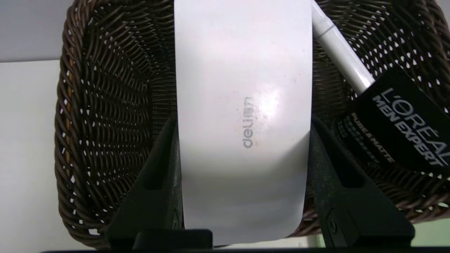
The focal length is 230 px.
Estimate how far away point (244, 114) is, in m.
0.104
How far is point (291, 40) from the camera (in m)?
0.102
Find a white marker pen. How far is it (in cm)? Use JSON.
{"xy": [340, 53], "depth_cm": 18.3}
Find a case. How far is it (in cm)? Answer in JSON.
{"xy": [242, 105], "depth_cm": 10.4}
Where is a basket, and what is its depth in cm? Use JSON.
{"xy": [102, 123], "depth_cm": 18.2}
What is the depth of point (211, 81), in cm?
10.2
